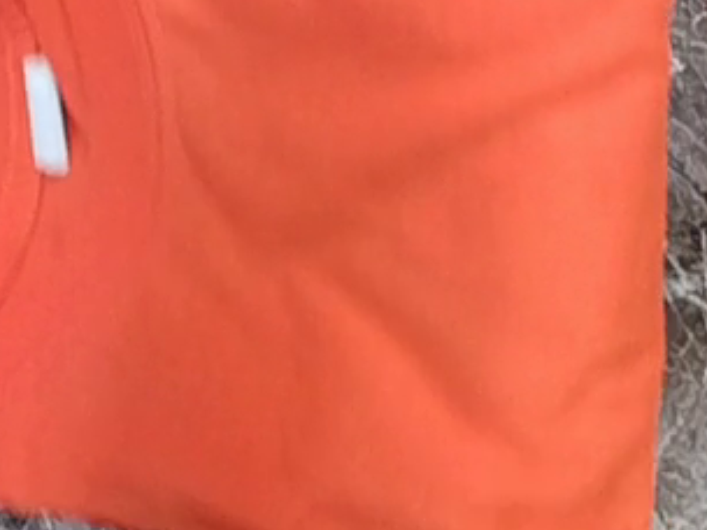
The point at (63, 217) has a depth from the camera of 16.0 centimetres.
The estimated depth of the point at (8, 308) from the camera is 16.4 centimetres.
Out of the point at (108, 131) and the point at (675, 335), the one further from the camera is the point at (675, 335).
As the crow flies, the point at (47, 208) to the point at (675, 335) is 14.3 centimetres.
